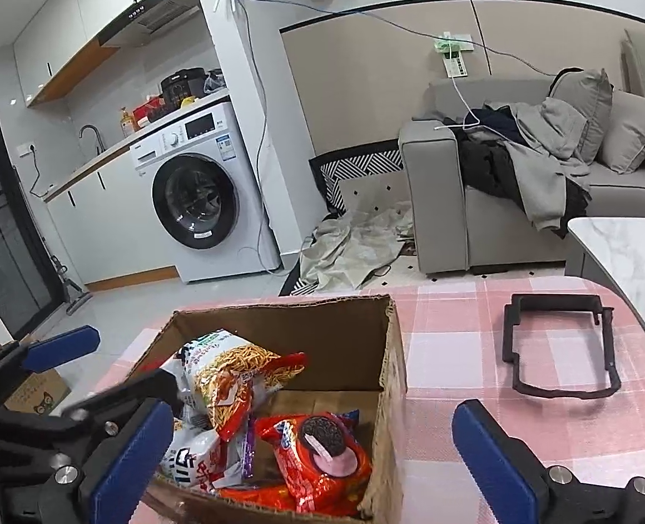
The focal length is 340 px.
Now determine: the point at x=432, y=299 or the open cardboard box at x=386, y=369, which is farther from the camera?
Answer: The point at x=432, y=299.
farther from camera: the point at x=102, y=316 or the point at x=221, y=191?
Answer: The point at x=102, y=316.
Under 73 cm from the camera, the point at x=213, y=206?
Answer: No.
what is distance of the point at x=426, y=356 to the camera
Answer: Approximately 29.7 cm.
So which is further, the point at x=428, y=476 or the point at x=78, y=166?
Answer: The point at x=78, y=166.
